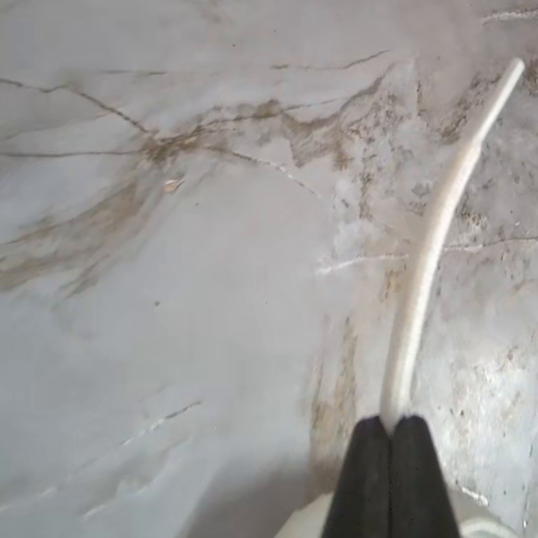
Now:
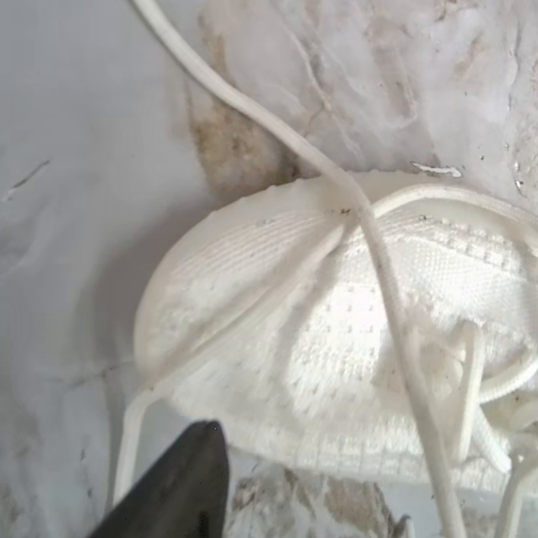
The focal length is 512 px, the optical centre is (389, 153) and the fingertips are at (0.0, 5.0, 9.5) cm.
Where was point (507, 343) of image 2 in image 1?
out of view
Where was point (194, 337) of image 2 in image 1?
out of view
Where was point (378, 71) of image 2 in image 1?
[452, 398]
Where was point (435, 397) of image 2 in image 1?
out of view
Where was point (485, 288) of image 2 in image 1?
out of view
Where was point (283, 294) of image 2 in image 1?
out of view
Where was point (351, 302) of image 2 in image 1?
out of view
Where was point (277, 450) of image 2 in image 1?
out of view
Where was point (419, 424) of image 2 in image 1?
out of view
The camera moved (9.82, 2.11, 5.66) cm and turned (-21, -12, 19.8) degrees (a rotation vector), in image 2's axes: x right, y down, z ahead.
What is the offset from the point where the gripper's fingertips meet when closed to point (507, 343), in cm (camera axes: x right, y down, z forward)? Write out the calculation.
In image 1: out of view, so can't triangulate
Depth ≈ 15.2 cm
Right of the camera ≈ 3.5 cm
Down from the camera ≈ 5.3 cm
Offset = (right, down, depth) - fingertips = (3.5, 5.3, 15.2) - (0.0, 5.0, 9.5) = (3.5, 0.3, 5.7) cm
Between the fingers? no
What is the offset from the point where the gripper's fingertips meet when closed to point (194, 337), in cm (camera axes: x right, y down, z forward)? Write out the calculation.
In image 1: out of view, so can't triangulate
Depth ≈ 14.0 cm
Right of the camera ≈ -5.3 cm
Down from the camera ≈ 4.7 cm
Offset = (right, down, depth) - fingertips = (-5.3, 4.7, 14.0) - (0.0, 5.0, 9.5) = (-5.3, -0.3, 4.5) cm
Between the fingers? no
